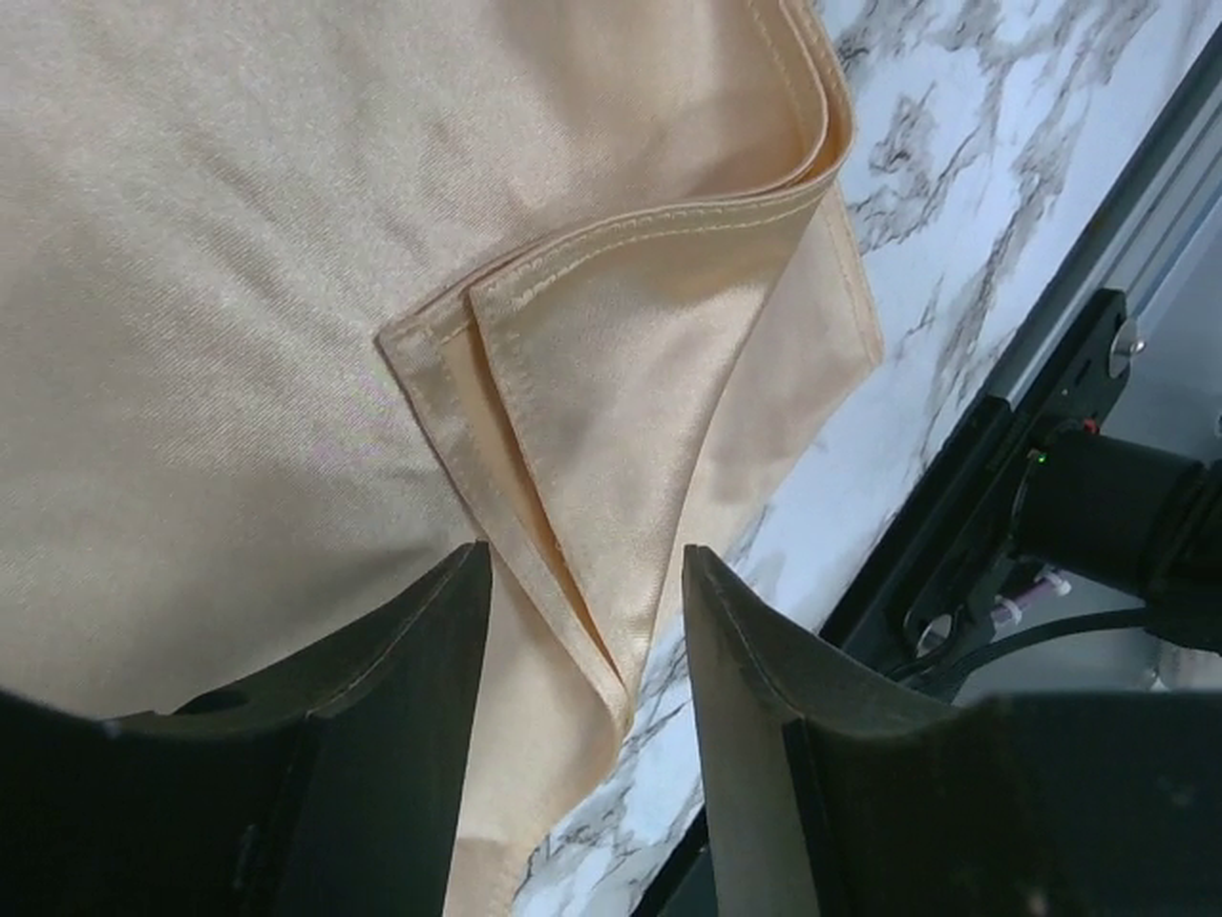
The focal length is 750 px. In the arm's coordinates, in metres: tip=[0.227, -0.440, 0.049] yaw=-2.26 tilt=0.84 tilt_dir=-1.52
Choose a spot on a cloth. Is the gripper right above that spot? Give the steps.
Cloth: at (379, 285)
Where the gripper would land: (510, 519)
Offset right in the picture ~ -0.026 m
Offset up in the picture ~ 0.054 m
Picture right, in the arm's axes = (cos(yaw), sin(yaw)) = (cos(-2.26), sin(-2.26)) = (-0.636, -0.772)
Picture up, in the arm's axes = (-sin(yaw), cos(yaw)) = (0.772, -0.636)
Move = offset right * picture right + offset up * picture up = -0.026 * (-0.636, -0.772) + 0.054 * (0.772, -0.636) = (0.058, -0.014) m
New position = tip + move = (0.227, -0.440) + (0.058, -0.014) = (0.285, -0.454) m
Length of the move = sqrt(0.058**2 + (-0.014)**2) = 0.060 m
Lined up (within 0.02 m)? 0.060 >= 0.02, so no
